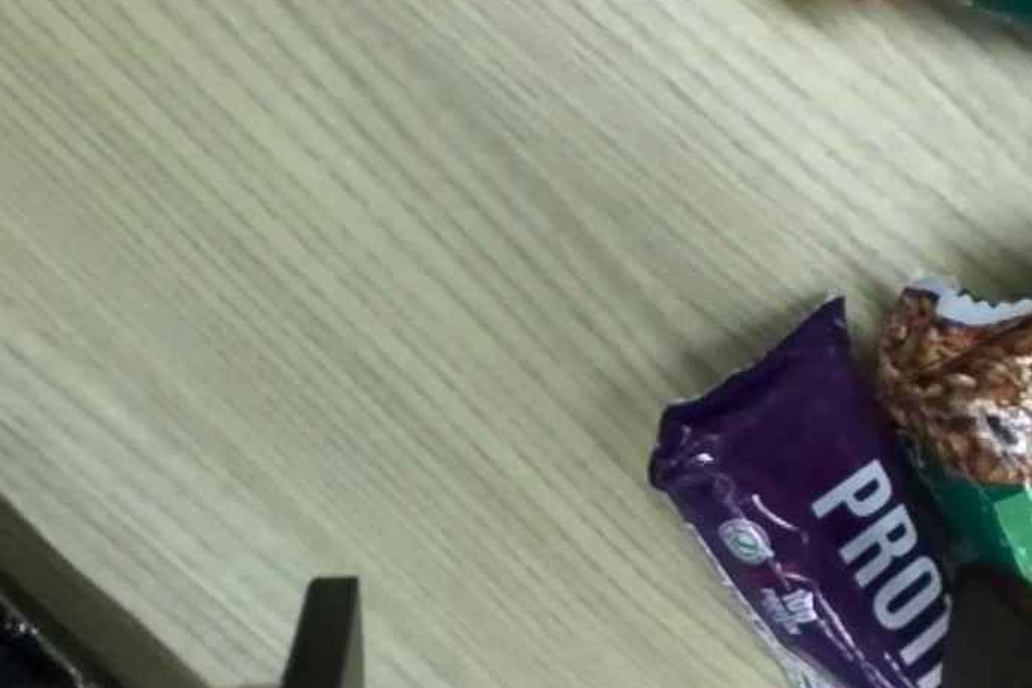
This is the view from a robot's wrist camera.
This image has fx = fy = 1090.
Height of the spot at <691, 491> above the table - 3 cm
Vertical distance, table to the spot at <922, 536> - 2 cm
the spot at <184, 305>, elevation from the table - 0 cm
